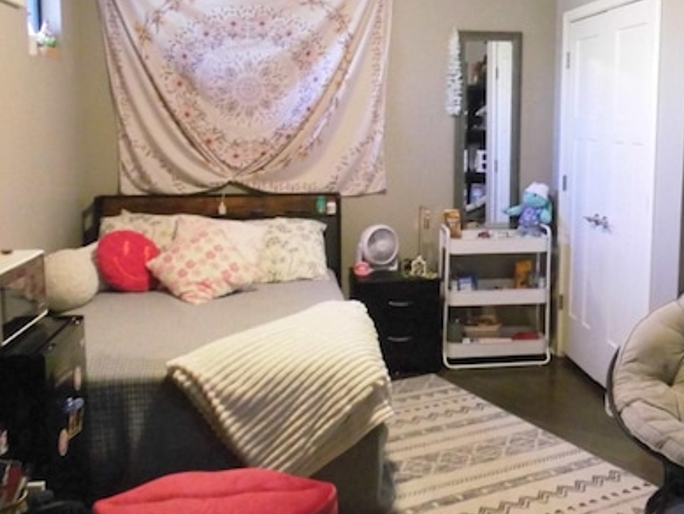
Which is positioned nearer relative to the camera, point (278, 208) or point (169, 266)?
point (169, 266)

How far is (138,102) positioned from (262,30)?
0.79 metres

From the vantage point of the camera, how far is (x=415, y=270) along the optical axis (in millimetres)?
4222

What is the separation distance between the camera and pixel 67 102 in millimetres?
3913

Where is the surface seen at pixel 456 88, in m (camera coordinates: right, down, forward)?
(0.67, -0.98, 4.28)

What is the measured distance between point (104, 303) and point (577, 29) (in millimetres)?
2842

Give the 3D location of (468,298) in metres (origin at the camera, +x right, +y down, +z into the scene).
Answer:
(0.71, 0.23, 4.14)

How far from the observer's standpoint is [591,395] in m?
3.79

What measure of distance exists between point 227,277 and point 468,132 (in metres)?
1.75

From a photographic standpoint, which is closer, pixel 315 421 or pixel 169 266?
pixel 315 421

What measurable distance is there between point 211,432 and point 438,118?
2488 millimetres

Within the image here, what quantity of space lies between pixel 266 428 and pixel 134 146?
2.24 meters

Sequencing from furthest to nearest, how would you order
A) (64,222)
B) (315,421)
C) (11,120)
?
(64,222) > (11,120) > (315,421)

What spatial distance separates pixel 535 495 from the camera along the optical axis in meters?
2.80

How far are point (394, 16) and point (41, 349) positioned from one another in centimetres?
294

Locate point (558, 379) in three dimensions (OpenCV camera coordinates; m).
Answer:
(1.18, 0.66, 4.03)

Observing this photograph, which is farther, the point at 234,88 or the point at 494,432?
the point at 234,88

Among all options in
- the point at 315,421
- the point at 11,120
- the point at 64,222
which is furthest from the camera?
the point at 64,222

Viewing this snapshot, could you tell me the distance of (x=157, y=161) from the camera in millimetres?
4227

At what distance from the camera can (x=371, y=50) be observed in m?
4.20

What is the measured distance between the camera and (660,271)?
10.6 feet

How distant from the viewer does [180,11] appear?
4.06 meters

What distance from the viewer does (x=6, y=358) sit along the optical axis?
6.48 feet
